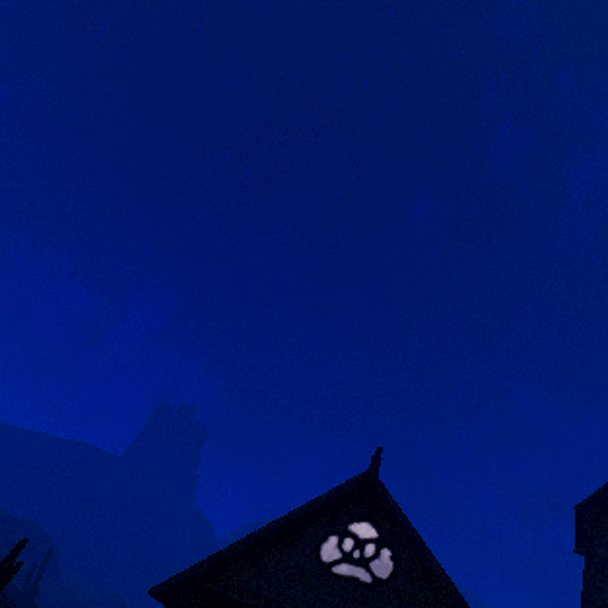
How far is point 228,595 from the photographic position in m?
18.2

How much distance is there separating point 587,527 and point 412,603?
32.7 ft

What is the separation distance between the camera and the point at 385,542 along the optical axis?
1807cm

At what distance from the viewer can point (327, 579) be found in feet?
58.6

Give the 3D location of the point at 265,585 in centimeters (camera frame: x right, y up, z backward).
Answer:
(-129, -840, -1814)

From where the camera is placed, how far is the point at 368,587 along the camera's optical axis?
17457 mm

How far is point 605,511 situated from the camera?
2331 cm

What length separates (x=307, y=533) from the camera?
62.1 feet

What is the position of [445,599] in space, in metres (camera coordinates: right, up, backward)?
(3.51, -7.77, -16.83)

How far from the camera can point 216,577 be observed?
18514 millimetres

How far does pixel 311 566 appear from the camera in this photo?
59.8 feet

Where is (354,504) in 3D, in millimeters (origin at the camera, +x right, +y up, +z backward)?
(1307, -5975, -18742)

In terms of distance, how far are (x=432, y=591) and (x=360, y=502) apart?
3011mm

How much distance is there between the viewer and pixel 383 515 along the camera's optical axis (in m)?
18.8
